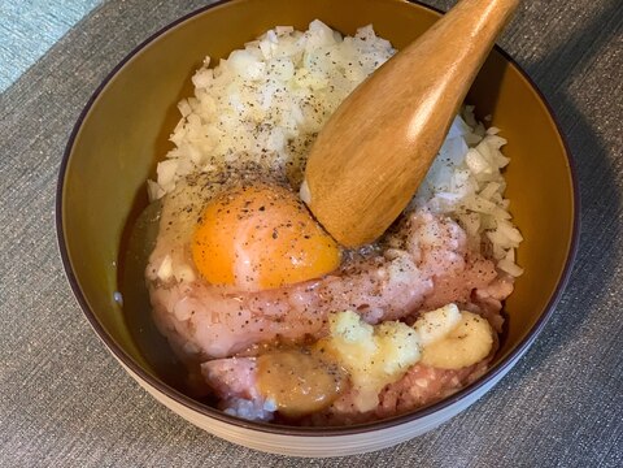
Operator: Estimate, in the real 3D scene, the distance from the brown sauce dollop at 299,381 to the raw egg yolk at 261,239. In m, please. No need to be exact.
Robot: 0.04 meters
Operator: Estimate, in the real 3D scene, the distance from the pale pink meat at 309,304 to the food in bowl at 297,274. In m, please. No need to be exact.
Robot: 0.01 meters
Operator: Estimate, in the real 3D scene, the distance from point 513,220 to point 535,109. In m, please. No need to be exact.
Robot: 0.04 meters
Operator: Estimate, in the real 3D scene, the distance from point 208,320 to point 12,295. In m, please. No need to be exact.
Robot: 0.07 meters
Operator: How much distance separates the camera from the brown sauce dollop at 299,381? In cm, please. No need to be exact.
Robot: 34 centimeters
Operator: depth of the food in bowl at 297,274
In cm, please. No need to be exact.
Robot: 36 centimeters
